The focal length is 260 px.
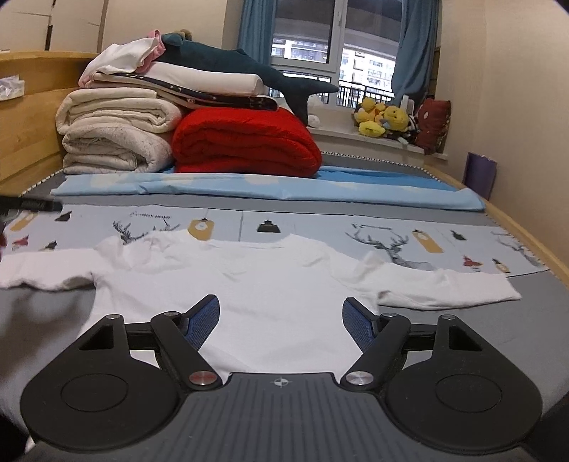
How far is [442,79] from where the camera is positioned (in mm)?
1407

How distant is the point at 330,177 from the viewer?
113.1 cm

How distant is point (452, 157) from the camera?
1478 millimetres

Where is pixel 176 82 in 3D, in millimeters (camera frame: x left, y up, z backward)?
(441, 659, -914)

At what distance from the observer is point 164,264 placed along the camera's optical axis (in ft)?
1.656

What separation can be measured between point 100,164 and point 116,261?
0.721 metres

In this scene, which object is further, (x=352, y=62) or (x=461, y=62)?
(x=352, y=62)

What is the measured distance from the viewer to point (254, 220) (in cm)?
72.4

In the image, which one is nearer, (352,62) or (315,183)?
(315,183)

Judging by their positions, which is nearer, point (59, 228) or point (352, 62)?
point (59, 228)

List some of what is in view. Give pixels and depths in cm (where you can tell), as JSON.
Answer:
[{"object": "bed", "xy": [533, 309]}, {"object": "small white long-sleeved shirt", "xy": [270, 284], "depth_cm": 48.7}, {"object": "red blanket", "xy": [245, 142], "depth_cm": 95.0}, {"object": "folded light blue sheet", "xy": [270, 188], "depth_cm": 89.1}]

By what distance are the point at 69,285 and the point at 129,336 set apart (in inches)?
18.95

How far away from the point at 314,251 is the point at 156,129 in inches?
32.21

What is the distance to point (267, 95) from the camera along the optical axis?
3.412 feet

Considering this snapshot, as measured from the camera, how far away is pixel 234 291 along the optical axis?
0.462m

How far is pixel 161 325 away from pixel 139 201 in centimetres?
80.5

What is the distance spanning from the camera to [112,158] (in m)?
0.911

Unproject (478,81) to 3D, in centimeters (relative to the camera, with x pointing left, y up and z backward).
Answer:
(-134.3, 107.8, -119.9)
